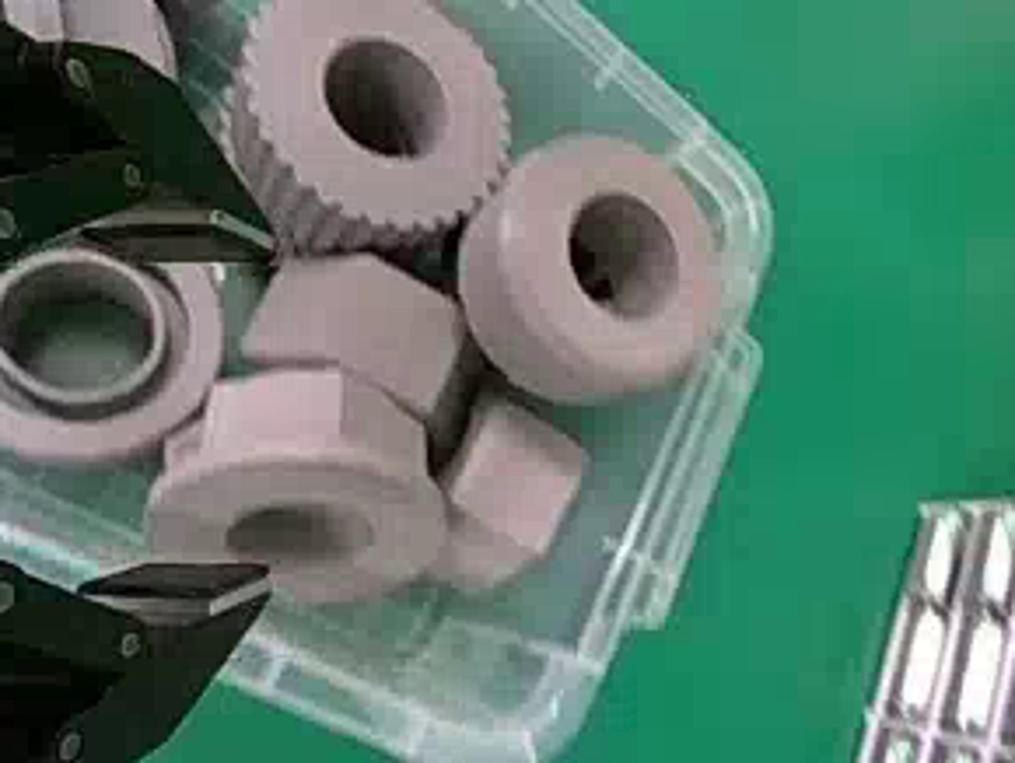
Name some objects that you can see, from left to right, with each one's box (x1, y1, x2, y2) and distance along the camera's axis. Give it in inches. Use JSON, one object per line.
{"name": "gray flanged bushing", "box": [147, 368, 444, 606], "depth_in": 9.2}
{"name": "gray hexagonal nut", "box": [242, 256, 480, 438], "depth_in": 11.6}
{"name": "gray hexagonal nut", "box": [430, 396, 588, 595], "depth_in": 12.6}
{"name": "gray flanged bushing", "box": [458, 136, 721, 402], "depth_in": 13.5}

